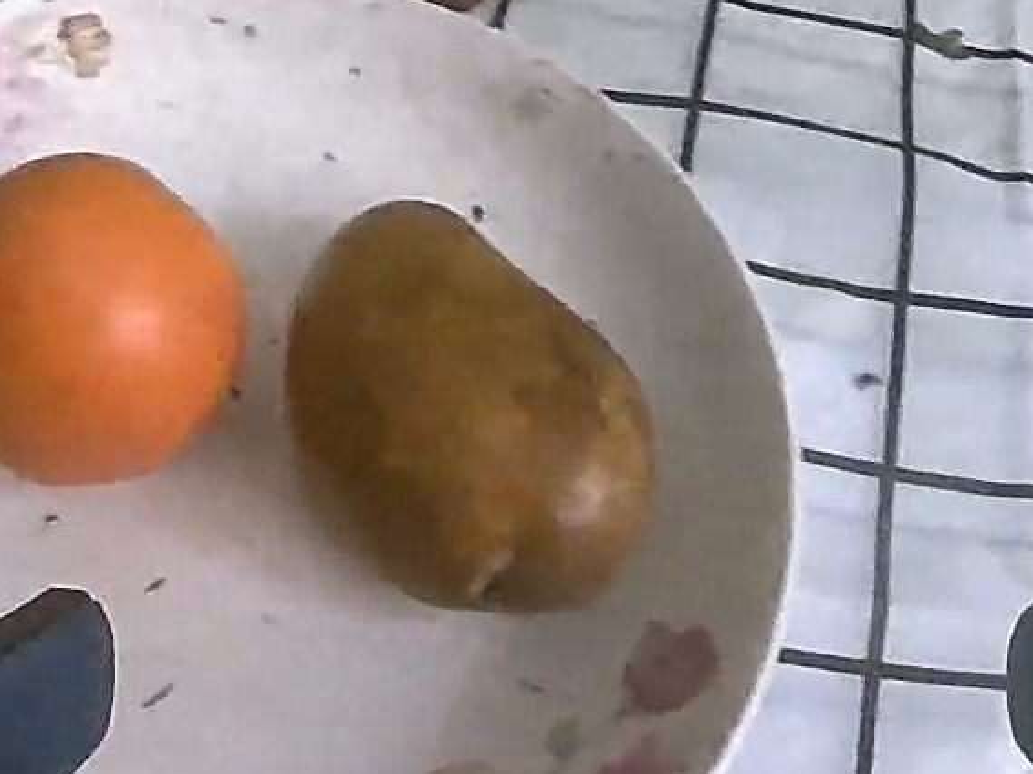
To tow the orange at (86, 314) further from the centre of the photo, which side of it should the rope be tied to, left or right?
left
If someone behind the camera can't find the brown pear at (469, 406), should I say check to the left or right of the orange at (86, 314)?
right
